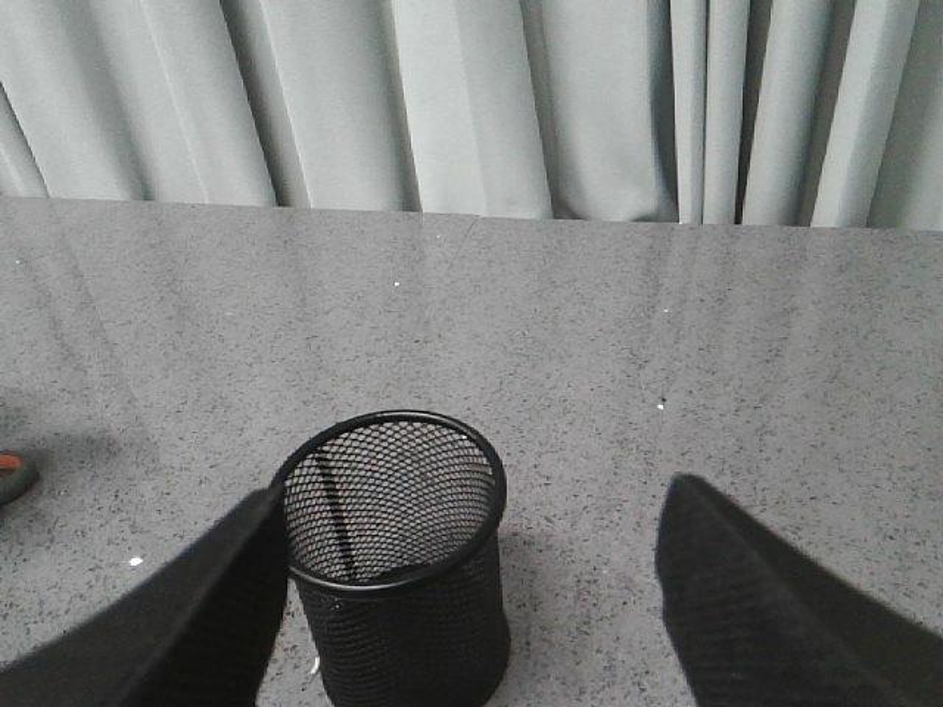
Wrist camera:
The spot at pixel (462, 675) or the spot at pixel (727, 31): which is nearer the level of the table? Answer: The spot at pixel (462, 675) is lower.
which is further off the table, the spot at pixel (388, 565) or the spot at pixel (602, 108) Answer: It's the spot at pixel (602, 108).
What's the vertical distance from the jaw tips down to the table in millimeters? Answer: The drop is 199 millimetres.
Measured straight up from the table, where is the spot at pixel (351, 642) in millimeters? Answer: Its height is 59 millimetres.
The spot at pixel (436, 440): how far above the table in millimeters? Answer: Its height is 85 millimetres.
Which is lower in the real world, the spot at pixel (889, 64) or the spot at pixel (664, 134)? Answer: It's the spot at pixel (664, 134).
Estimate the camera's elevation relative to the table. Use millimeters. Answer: The camera is at 291 millimetres.
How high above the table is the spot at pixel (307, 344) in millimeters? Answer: Its height is 0 millimetres.
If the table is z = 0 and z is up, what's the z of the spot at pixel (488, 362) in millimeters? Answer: It's 0 millimetres up.
